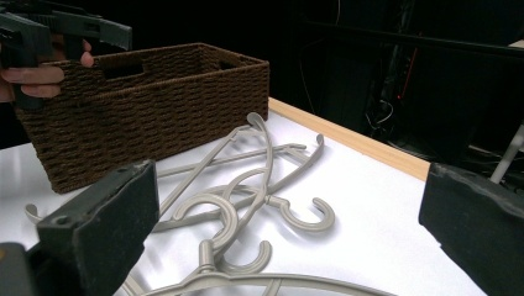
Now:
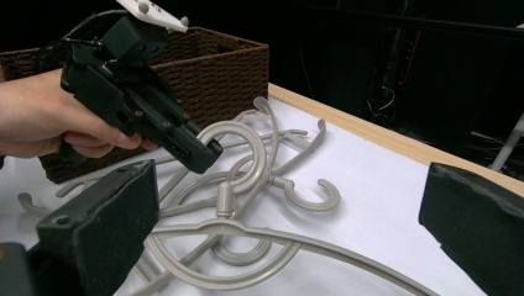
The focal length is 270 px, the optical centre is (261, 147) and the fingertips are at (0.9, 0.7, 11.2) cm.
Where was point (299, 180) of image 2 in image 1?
[295, 197]
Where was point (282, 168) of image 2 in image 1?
[279, 183]
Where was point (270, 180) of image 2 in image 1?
[265, 200]
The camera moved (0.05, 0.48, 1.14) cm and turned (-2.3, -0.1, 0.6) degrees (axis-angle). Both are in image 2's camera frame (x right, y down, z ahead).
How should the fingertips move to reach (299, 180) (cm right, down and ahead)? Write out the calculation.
Same point in image 1: (295, 197)
Lens distortion: small
Without the rotation = (295, 197) rotated by (2.3, 0.1, -0.6) degrees = (296, 186)
Disparity in y = 186 - 180 = 6 px, too small to triangulate
Depth ~ 35.8 cm
Right of the camera = (x - centre x) * depth / focal length = (299 - 261) * 35.8 / 270 = 5.0 cm
Down from the camera = (y - centre y) * depth / focal length = (180 - 147) * 35.8 / 270 = 4.4 cm
From the fingertips = (right, down, depth) - fingertips = (5.0, 4.4, 35.8) - (0.9, 0.7, 11.2) = (4.1, 3.7, 24.6) cm
Between the fingers? no
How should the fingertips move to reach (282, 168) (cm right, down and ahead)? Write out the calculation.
Same point in image 1: (279, 183)
Lens distortion: small
Without the rotation = (279, 183) rotated by (2.3, 0.1, -0.6) degrees = (280, 172)
Disparity in y = 172 - 168 = 4 px, too small to triangulate
Depth ~ 36.6 cm
Right of the camera = (x - centre x) * depth / focal length = (282 - 261) * 36.6 / 270 = 2.8 cm
Down from the camera = (y - centre y) * depth / focal length = (168 - 147) * 36.6 / 270 = 2.8 cm
From the fingertips = (right, down, depth) - fingertips = (2.8, 2.8, 36.6) - (0.9, 0.7, 11.2) = (1.9, 2.1, 25.4) cm
Between the fingers? no
